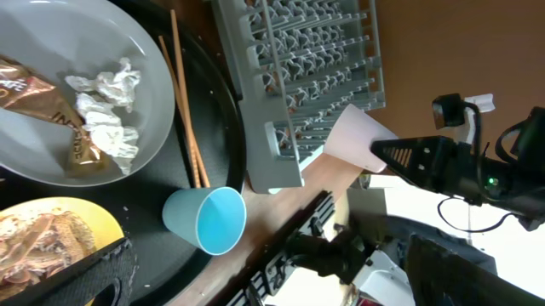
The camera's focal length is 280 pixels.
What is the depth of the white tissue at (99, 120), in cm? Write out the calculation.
Physical size ≈ 8.2 cm
Endpoints: (76, 96), (134, 156)
Apparent size = √((134 - 76)² + (156 - 96)²) = 83 px
Distance = focal length · physical size / apparent size = 280 · 8.2 / 83 = 27.7 cm
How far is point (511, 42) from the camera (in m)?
0.634
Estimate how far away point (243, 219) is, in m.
0.344
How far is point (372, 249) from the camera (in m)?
0.480
